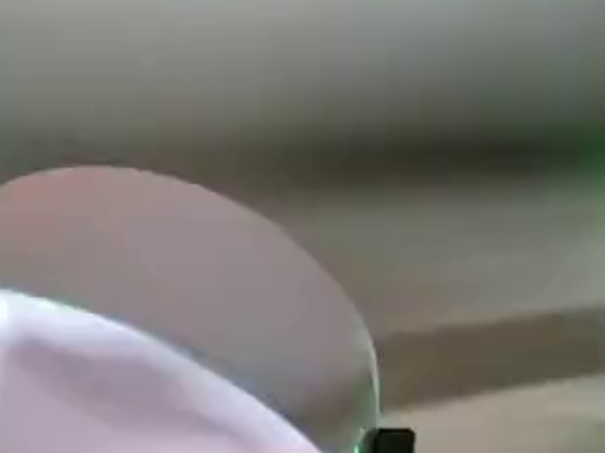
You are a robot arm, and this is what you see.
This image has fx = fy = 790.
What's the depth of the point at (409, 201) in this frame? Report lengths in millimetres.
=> 415 mm.
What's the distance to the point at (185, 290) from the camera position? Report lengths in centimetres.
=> 13 cm.
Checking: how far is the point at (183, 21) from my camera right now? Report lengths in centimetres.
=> 29 cm.
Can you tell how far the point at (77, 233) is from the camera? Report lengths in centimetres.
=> 13 cm.
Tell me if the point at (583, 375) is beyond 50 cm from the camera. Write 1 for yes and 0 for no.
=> 1
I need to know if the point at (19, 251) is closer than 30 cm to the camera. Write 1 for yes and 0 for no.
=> 1
